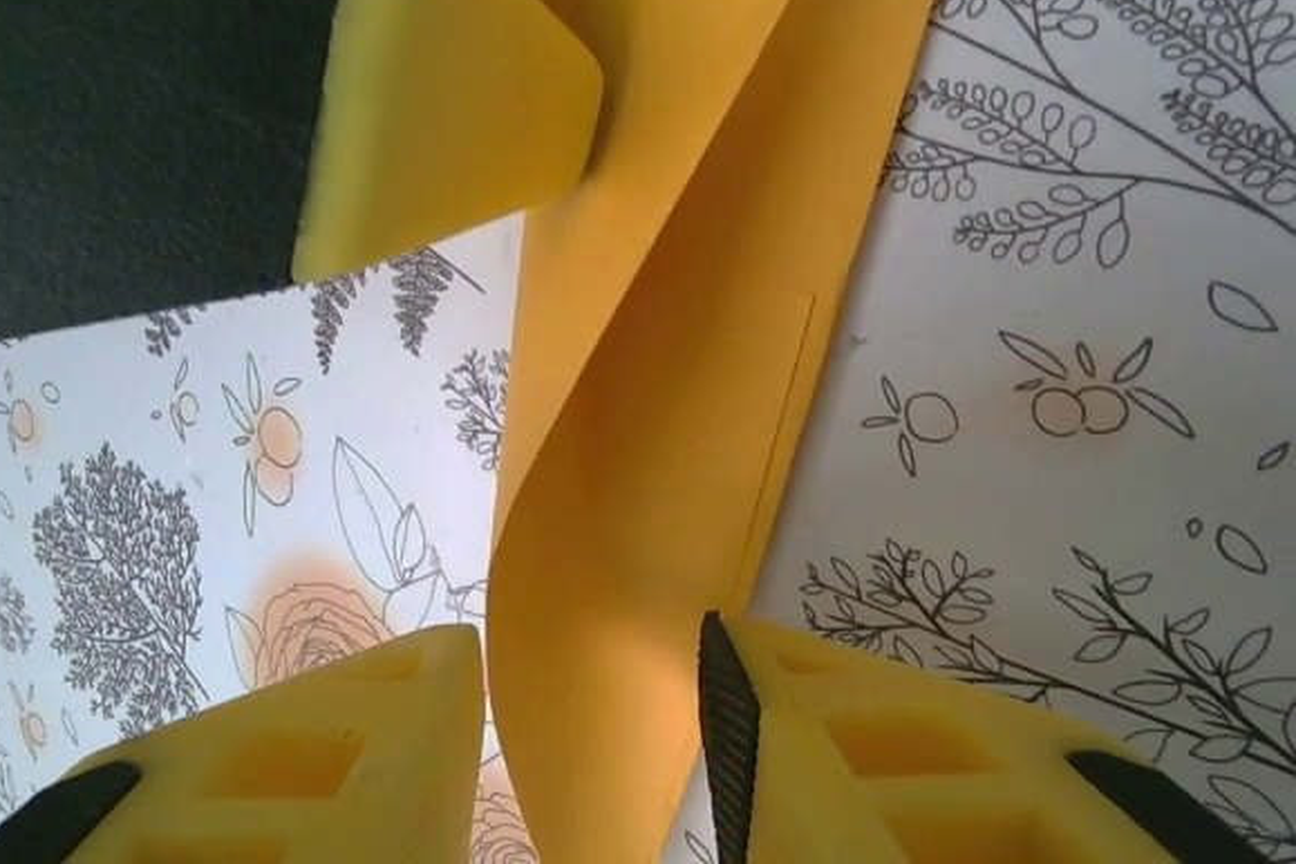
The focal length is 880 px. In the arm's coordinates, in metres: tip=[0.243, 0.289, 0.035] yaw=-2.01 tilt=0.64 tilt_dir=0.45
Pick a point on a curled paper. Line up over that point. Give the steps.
Curled paper: at (645, 417)
Going straight down, the gripper lands at: (677, 596)
Gap right in the image ≈ -0.003 m
Gap up in the image ≈ 0.023 m
Image right, in the arm's axes = (cos(yaw), sin(yaw)) = (cos(-2.01), sin(-2.01)) = (-0.425, -0.905)
Image up, in the arm's axes = (-sin(yaw), cos(yaw)) = (0.905, -0.425)
Move = gap right * image right + gap up * image up = -0.003 * (-0.425, -0.905) + 0.023 * (0.905, -0.425) = (0.022, -0.007) m
Target = tip + move = (0.243, 0.289) + (0.022, -0.007) = (0.265, 0.282) m
Distance to move = sqrt(0.022^2 + (-0.007)^2) = 0.023 m
Lined up before the move (within 0.02 m)? 0.023 >= 0.02, so no
